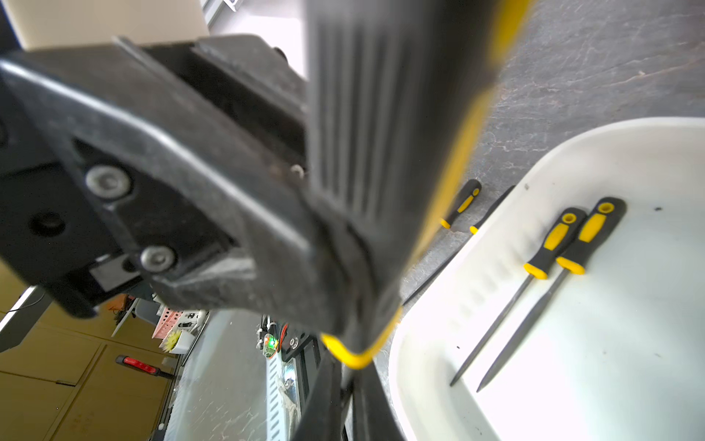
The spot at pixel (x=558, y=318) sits 18.5 centimeters from the camera.
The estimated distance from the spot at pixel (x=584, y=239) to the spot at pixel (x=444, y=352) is 13.9 centimeters.
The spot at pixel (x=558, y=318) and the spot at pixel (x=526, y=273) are 3.8 centimeters apart.
